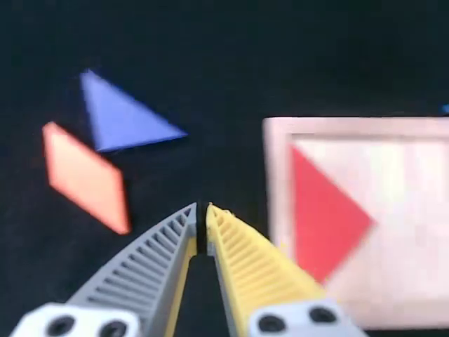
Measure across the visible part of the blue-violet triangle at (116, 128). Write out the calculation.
Real size ≈ 3.5 cm
Edges: (102, 151), (135, 100)
Size in pixels = √((135 − 102)² + (151 − 100)²) = 61 px
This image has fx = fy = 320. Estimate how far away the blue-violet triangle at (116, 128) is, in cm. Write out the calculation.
Depth = focal length × real size / size in pixels = 320 × 3.5 / 61 = 18.4 cm
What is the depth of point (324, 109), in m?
0.20
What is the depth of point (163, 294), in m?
0.09
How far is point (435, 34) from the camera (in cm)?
20.1
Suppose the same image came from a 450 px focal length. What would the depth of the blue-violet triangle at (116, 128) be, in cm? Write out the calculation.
Depth = focal length × real size / size in pixels = 450 × 3.5 / 61 = 25.8 cm
